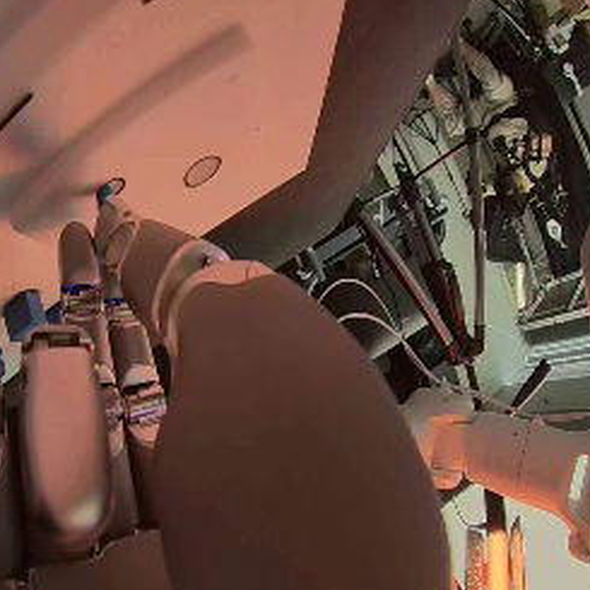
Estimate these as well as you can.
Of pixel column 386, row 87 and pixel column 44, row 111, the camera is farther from pixel column 386, row 87.
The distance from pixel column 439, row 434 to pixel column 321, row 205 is 31.7 centimetres.
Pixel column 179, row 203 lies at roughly 18.0 centimetres from the camera.
